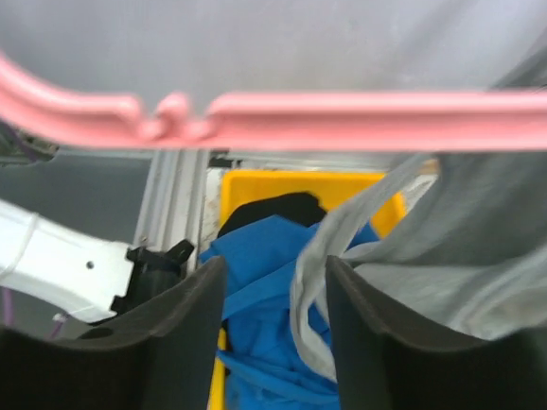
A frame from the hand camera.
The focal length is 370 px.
From the camera's viewpoint, the farther of point (x=16, y=148) and point (x=68, y=332) is point (x=16, y=148).
From the viewpoint of this photo, point (x=315, y=133) is 10.6 centimeters away.
Point (x=487, y=139) has a depth from the camera of 10.3 centimeters.
Measured from the camera, the closer of point (x=74, y=263) and point (x=442, y=25) is point (x=74, y=263).
Measured from the camera, point (x=432, y=8) is 44.8 centimeters away.
From point (x=442, y=25) to point (x=432, y=8) it is 2.8 centimeters.
